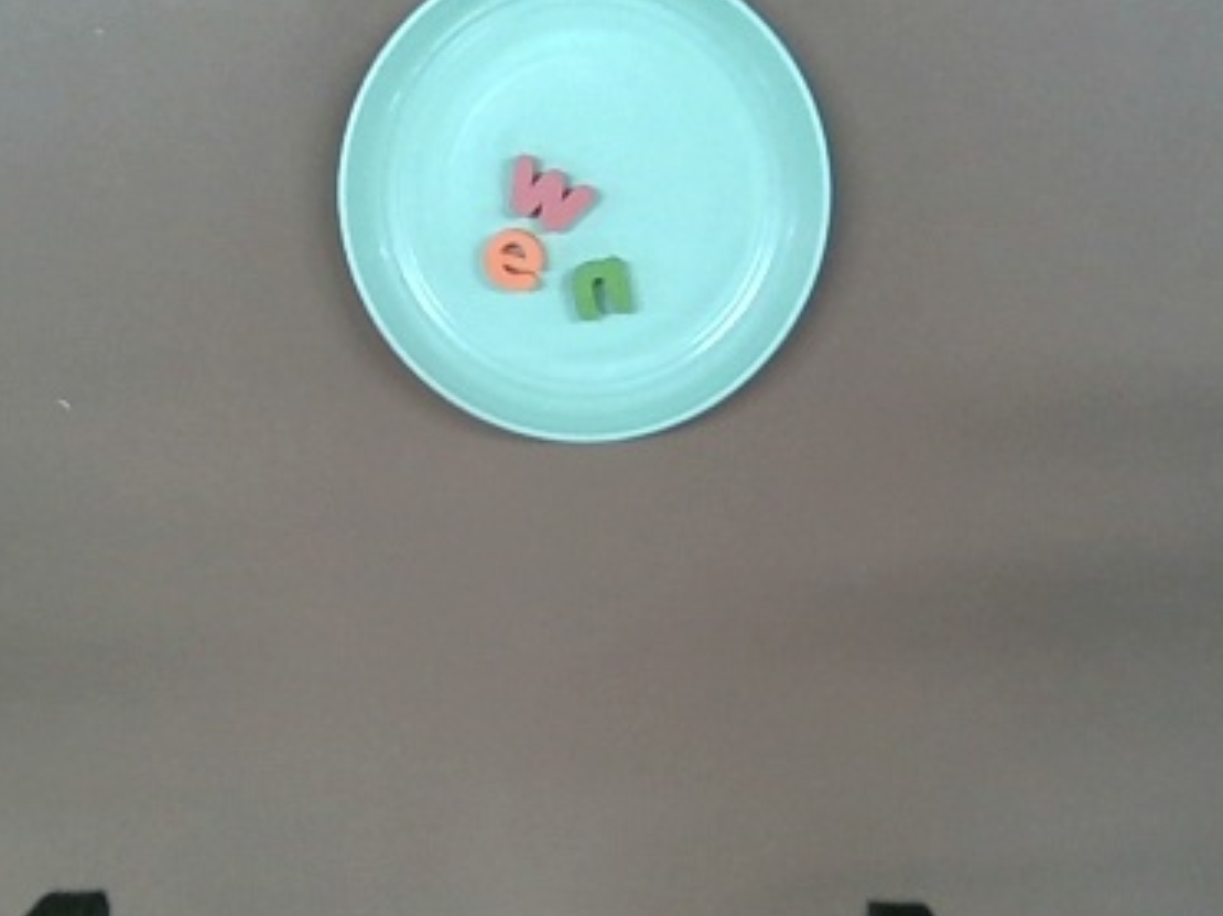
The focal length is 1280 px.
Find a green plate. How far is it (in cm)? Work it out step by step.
Pixel: (675, 64)
Edge pixels: (335, 193), (831, 193)
Apparent span = 831 - 335 = 496 px
Physical span: about 20.0 cm
Distance = focal length * physical span / apparent span = 1280 * 20.0 / 496 = 51.6 cm
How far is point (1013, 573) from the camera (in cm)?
57.9
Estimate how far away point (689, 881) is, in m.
0.625
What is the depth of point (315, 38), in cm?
52.5
